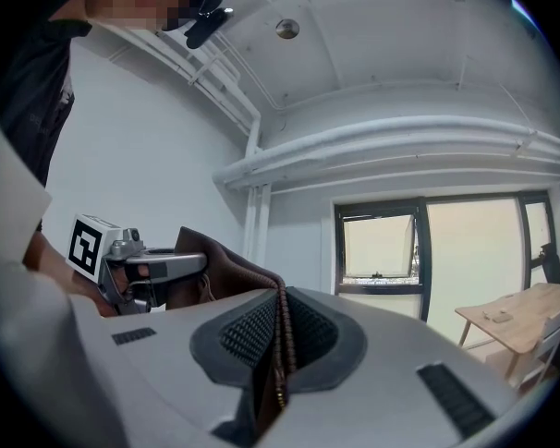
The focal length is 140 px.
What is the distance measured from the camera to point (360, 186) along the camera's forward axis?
1.154 m

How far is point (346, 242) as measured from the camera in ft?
5.030

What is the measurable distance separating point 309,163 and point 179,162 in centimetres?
118.6

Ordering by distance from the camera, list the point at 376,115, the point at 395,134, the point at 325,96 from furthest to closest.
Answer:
the point at 325,96 → the point at 376,115 → the point at 395,134

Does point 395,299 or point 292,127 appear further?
point 292,127

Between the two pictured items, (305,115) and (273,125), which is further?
(273,125)

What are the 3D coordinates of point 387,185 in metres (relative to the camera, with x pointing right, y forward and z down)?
(0.947, 1.028, -0.338)

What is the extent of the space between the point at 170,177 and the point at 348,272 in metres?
2.128

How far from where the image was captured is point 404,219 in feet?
4.003

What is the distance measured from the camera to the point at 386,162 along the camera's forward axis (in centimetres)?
98.6

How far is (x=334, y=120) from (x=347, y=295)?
1910mm

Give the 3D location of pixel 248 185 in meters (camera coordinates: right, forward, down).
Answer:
(-0.348, 1.475, -0.423)

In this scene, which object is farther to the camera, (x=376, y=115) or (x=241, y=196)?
(x=241, y=196)

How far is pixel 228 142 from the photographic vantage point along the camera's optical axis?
5.351 ft

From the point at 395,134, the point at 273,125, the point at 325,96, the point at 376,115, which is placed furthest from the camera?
the point at 273,125

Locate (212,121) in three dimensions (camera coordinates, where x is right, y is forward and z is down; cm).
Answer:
(-83.1, 137.5, -124.4)

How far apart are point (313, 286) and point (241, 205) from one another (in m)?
1.312

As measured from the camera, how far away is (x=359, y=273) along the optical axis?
1.494m

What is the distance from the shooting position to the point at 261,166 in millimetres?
1161

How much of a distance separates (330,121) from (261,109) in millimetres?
955

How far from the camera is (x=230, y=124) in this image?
1.650 m

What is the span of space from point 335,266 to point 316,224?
19.82 inches

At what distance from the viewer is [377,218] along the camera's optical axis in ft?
4.133
